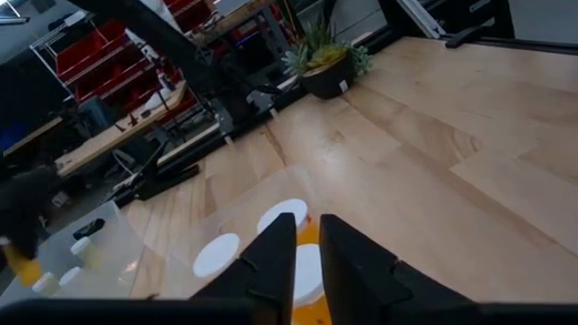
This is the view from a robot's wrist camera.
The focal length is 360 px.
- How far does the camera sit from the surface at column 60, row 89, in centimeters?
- 364.1 centimeters
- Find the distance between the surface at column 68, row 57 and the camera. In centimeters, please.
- 341.6 centimeters
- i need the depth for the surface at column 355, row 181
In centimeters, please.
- 40.5 centimeters
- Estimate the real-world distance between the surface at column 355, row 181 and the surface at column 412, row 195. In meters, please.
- 0.077 meters
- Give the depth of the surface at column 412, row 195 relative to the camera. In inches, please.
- 13.4 inches
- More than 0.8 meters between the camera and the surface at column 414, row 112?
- no
